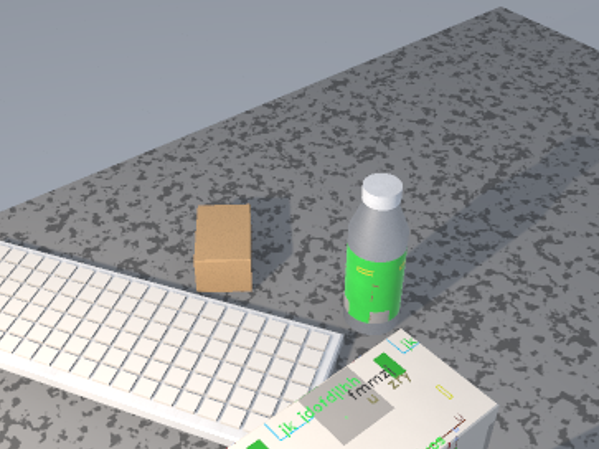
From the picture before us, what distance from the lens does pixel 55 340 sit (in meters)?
0.68

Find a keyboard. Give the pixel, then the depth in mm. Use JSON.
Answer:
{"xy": [131, 342], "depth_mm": 679}

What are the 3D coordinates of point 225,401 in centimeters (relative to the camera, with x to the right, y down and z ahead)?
(-6.0, 14.0, 63.9)

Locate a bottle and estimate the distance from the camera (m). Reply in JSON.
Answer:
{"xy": [377, 256], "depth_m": 0.652}

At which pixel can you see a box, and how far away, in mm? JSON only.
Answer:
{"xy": [223, 248], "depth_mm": 733}

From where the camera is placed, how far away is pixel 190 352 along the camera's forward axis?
673 millimetres

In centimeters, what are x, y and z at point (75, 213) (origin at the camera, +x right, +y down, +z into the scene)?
(-23.8, -1.1, 82.9)

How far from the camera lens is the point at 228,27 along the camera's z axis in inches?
98.14

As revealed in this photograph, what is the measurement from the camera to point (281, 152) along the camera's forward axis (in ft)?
2.99

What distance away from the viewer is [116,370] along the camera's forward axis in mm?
656

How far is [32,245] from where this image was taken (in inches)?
31.17

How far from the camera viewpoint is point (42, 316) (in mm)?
702

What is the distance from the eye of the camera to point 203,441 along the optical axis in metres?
0.63
